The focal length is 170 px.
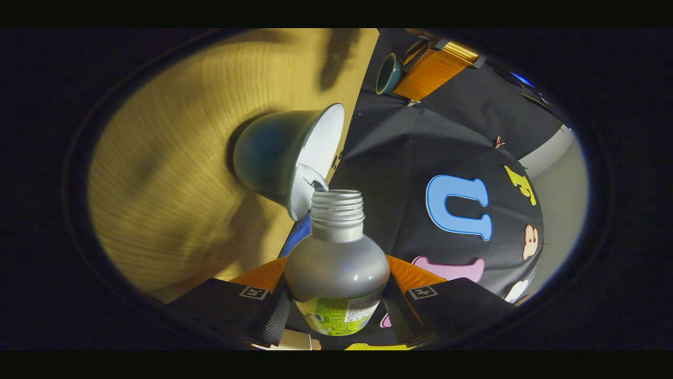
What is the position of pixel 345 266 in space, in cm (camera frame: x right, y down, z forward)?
(0.7, 3.7, 8.8)

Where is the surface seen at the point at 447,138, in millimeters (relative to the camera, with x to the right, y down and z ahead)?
(516, -343, 594)

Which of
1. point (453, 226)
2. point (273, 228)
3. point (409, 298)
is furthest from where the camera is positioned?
point (453, 226)

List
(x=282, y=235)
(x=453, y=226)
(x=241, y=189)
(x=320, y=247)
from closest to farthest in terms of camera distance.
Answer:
(x=320, y=247) → (x=241, y=189) → (x=282, y=235) → (x=453, y=226)

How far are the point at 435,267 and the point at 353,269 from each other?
41.5 cm

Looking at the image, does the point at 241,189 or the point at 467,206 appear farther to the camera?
the point at 467,206

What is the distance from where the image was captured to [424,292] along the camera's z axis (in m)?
0.072

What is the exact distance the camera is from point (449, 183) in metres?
0.544

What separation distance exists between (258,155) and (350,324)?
142mm

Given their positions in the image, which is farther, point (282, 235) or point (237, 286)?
point (282, 235)

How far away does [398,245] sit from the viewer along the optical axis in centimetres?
45.6

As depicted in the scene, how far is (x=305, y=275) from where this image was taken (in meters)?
0.090

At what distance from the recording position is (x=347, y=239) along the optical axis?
9.7 cm

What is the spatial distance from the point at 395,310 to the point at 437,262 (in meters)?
0.404

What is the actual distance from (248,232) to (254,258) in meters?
0.053

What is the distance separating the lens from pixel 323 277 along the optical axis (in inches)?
3.39

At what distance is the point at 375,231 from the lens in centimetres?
51.4

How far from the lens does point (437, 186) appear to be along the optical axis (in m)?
0.549

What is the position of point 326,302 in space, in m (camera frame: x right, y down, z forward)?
(-0.003, 0.063, 0.085)

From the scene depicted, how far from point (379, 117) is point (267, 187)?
68.7 cm

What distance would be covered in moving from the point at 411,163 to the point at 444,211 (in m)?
0.275

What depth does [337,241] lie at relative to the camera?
9.6 centimetres
